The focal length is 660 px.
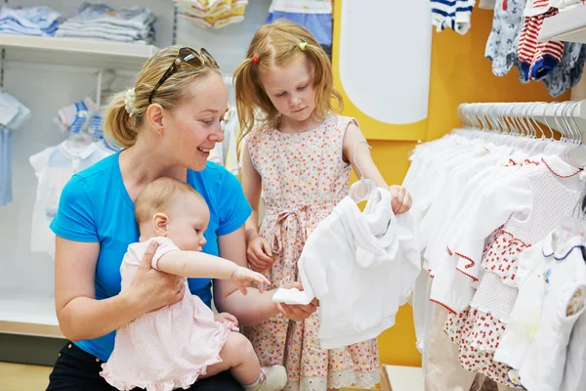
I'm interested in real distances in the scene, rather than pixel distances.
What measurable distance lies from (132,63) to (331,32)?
112 cm

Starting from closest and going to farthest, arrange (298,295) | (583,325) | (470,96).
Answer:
(583,325), (298,295), (470,96)

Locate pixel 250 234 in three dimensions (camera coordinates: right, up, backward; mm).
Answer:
(-125, -113, -1932)

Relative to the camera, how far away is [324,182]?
6.66 feet

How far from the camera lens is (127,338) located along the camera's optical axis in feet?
5.02

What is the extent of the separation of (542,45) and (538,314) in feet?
3.18

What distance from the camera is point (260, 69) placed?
6.47ft

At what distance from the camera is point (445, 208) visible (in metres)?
1.84

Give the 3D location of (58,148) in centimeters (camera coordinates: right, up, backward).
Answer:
(-116, 23, -326)

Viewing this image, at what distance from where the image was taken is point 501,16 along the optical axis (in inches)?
89.9

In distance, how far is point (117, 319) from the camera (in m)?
1.48

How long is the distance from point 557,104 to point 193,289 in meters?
1.01

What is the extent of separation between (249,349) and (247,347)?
1cm

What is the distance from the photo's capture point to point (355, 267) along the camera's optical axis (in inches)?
59.1

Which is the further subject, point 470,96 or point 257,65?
point 470,96

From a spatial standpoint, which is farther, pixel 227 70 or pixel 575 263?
pixel 227 70

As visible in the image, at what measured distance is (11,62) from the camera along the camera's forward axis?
11.8ft

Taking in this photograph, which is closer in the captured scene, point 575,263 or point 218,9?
point 575,263

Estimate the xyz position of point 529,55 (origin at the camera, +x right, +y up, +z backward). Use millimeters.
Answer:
(716, 424, -1987)

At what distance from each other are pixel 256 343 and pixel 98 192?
69cm

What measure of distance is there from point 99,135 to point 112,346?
1970 millimetres

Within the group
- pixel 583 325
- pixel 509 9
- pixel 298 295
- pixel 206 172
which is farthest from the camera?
pixel 509 9

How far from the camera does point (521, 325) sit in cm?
130
